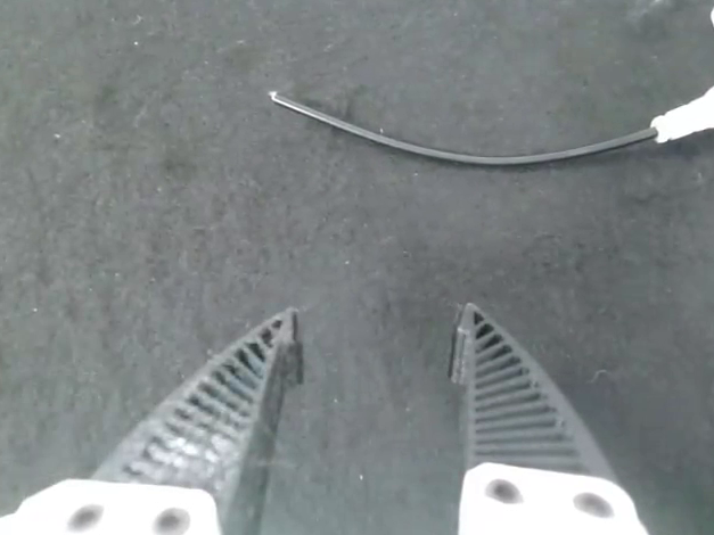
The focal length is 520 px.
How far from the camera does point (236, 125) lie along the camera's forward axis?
19.1 cm

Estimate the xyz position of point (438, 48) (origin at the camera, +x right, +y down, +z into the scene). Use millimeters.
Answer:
(30, -81, 190)

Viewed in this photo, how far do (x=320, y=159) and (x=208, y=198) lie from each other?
0.043 m

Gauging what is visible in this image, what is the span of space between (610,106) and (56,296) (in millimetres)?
204

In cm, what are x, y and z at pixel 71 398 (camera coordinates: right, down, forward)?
(-9.6, 4.4, 17.4)

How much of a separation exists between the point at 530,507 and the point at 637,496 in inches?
3.77

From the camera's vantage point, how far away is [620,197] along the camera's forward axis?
16.9 cm

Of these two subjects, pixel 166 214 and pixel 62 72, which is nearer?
pixel 166 214

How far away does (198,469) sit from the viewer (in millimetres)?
84

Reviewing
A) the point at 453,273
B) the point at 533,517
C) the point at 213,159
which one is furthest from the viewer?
the point at 213,159

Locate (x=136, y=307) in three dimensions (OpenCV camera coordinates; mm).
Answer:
(-76, 14, 179)

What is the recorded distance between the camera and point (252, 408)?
0.319 ft

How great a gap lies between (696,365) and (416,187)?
100 mm

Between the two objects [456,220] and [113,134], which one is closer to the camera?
[456,220]

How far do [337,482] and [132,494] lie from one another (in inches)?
3.60

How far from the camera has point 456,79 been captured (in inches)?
7.31

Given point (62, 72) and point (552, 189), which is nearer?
point (552, 189)

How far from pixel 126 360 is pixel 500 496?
0.138 meters

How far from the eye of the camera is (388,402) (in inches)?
6.36

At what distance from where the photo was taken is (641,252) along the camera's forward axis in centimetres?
16.3

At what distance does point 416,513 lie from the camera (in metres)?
0.153

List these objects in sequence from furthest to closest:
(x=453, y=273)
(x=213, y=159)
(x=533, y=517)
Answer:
(x=213, y=159)
(x=453, y=273)
(x=533, y=517)

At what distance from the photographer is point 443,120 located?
0.182 metres
